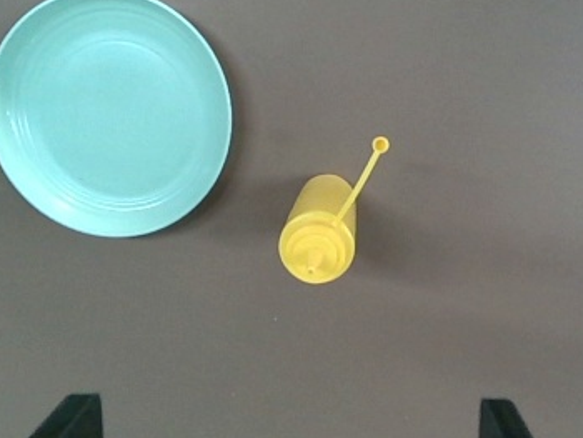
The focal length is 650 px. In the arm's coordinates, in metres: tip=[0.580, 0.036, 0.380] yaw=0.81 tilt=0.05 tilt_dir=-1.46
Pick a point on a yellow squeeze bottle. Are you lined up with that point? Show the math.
Yellow squeeze bottle: pixel (318, 240)
Spot straight below the gripper: (330, 209)
Gap right in the picture ≈ -0.006 m
Gap up in the picture ≈ -0.015 m
Picture right, in the arm's axes = (cos(yaw), sin(yaw)) = (cos(0.81), sin(0.81)) = (0.689, 0.724)
Picture up, in the arm's axes = (-sin(yaw), cos(yaw)) = (-0.724, 0.689)
Move = gap right · picture right + gap up · picture up = -0.006 · (0.689, 0.724) + (-0.015) · (-0.724, 0.689) = (0.007, -0.015) m
Target = tip + move = (0.580, 0.036) + (0.007, -0.015) = (0.587, 0.021) m
Length of the move = √(0.007² + (-0.015)²) = 0.017 m
Lined up (within 0.02 m)? 0.017 < 0.02, so yes
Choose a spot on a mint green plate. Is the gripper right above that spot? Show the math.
Mint green plate: pixel (107, 90)
Spot straight below the gripper: (330, 209)
Gap right in the picture ≈ -0.186 m
Gap up in the picture ≈ 0.076 m
Picture right, in the arm's axes = (cos(yaw), sin(yaw)) = (cos(0.81), sin(0.81)) = (0.689, 0.724)
Picture up, in the arm's axes = (-sin(yaw), cos(yaw)) = (-0.724, 0.689)
Move = gap right · picture right + gap up · picture up = -0.186 · (0.689, 0.724) + 0.076 · (-0.724, 0.689) = (-0.183, -0.082) m
Target = tip + move = (0.580, 0.036) + (-0.183, -0.082) = (0.397, -0.046) m
Length of the move = √((-0.183)² + (-0.082)²) = 0.201 m
Lined up (within 0.02 m)? 0.201 ≥ 0.02, so no
